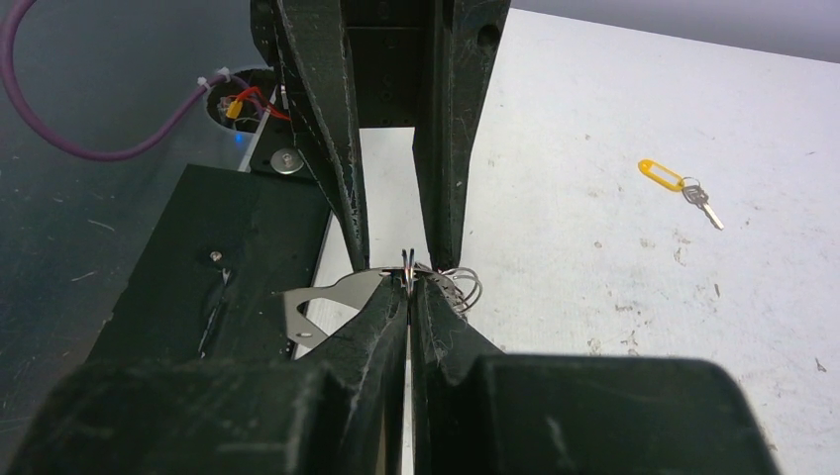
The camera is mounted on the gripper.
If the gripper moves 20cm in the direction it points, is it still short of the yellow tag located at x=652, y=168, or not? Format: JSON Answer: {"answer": true}
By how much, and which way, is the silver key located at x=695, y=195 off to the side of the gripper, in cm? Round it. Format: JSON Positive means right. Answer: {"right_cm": 29}
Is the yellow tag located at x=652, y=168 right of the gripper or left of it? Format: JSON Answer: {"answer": "right"}
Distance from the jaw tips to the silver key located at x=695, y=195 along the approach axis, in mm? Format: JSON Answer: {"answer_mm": 229}
